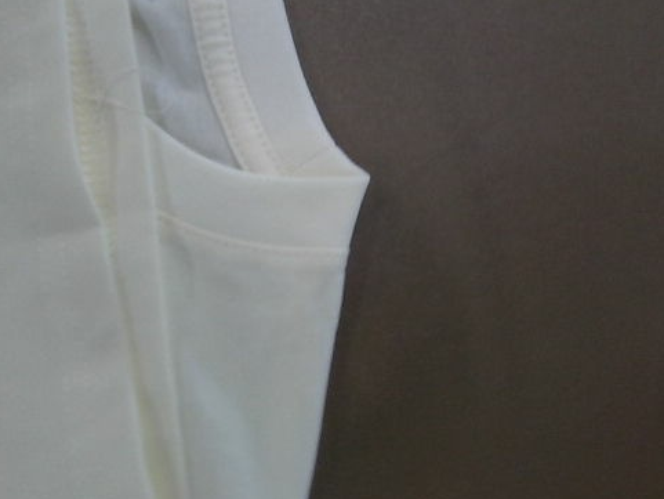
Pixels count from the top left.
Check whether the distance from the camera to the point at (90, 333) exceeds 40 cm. no
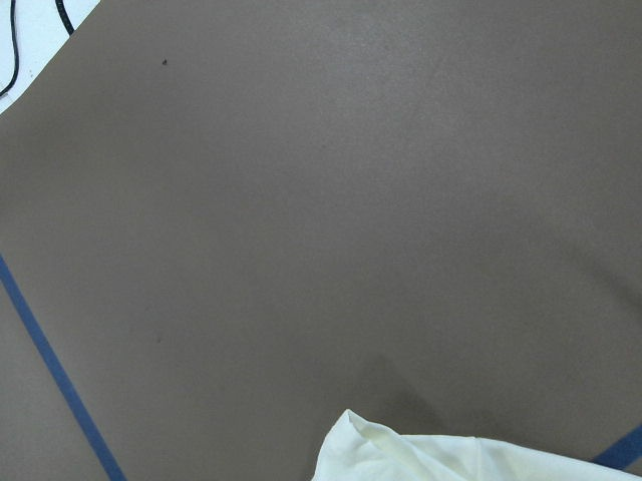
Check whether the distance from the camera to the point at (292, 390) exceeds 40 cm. no
